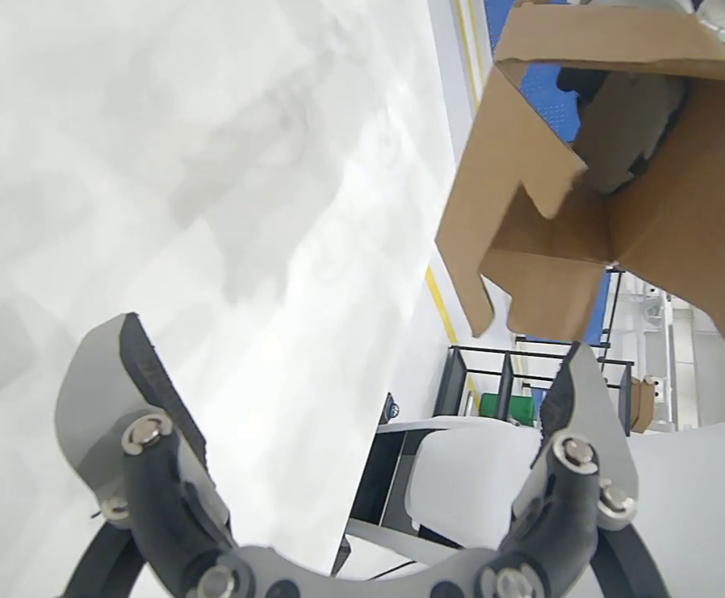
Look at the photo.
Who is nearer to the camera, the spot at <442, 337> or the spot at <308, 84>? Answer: the spot at <308, 84>
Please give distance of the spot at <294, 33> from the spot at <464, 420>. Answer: 22.7 in
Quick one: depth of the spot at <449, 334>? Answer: 102.2 in
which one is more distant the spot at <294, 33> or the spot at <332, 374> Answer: the spot at <332, 374>
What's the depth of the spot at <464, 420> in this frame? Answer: 25.1 in
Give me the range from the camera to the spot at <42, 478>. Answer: 5.7 in
